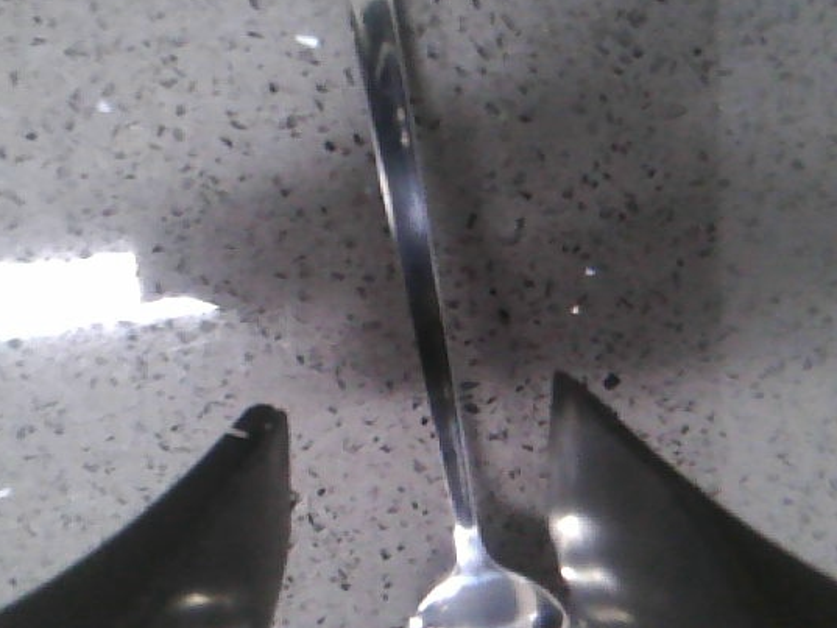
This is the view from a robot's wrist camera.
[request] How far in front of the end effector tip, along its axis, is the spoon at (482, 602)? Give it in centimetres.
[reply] Looks like 3.3 centimetres.
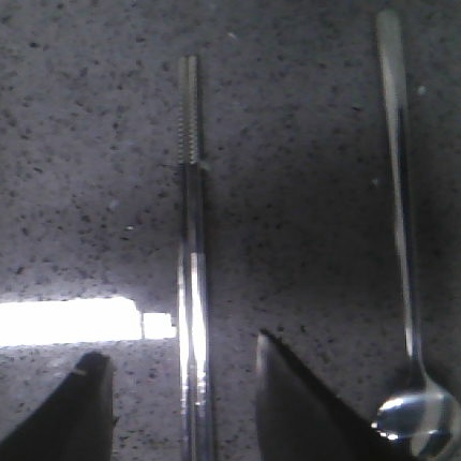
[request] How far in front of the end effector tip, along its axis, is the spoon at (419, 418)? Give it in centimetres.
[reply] Looks like 7.9 centimetres.
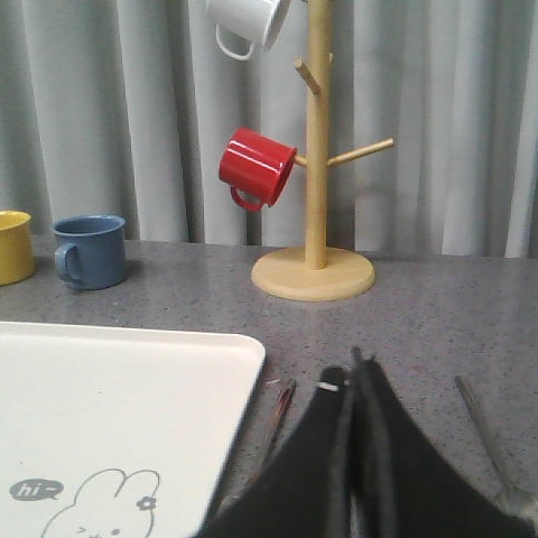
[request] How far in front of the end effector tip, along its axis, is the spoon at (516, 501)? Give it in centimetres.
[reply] Looks like 17.0 centimetres.
